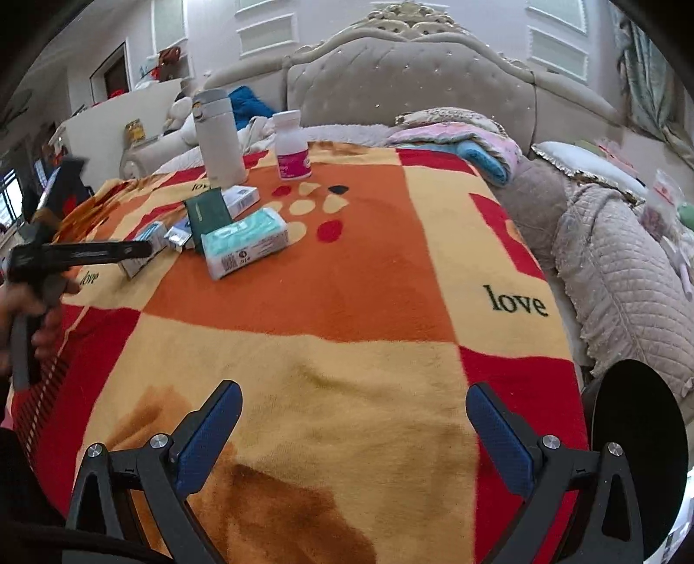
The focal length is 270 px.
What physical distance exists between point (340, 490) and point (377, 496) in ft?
0.055

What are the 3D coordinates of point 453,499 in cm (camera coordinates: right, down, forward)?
(4.7, 8.7, 9.1)

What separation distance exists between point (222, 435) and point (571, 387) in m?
0.200

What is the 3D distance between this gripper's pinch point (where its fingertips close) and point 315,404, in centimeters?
2.3

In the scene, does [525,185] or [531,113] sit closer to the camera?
[525,185]

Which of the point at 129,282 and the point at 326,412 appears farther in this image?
the point at 129,282

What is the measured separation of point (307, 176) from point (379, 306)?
27.8cm

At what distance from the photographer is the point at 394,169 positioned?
36.5 centimetres

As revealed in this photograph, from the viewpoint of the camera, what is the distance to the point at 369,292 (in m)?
0.183

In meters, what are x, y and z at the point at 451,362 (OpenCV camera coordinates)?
(0.057, 0.030, 0.138)

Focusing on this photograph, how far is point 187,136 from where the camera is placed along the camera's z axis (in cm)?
133.7

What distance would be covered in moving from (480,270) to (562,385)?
0.362 feet

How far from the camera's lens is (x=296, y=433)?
0.122 meters

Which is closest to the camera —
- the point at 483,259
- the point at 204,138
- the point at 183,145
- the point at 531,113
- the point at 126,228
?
the point at 483,259

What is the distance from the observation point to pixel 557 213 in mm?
776

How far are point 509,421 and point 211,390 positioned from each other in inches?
6.04

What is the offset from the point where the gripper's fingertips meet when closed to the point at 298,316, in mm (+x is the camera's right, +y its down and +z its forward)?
(-34, -31, 46)

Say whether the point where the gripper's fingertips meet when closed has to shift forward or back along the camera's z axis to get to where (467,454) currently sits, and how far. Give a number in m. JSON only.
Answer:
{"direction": "back", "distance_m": 0.025}

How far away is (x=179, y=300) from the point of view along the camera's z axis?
197mm

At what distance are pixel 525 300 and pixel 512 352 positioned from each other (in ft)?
0.183

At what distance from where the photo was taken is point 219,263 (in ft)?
0.670

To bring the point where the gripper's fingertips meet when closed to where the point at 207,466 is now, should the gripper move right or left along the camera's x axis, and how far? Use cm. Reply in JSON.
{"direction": "left", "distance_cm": 4.9}

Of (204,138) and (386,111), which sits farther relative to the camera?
(386,111)

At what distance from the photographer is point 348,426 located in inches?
4.81

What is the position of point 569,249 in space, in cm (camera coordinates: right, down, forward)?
(84.4, -22.2, 74.8)

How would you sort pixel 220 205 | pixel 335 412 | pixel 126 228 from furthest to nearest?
pixel 126 228, pixel 220 205, pixel 335 412

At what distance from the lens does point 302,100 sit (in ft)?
4.072
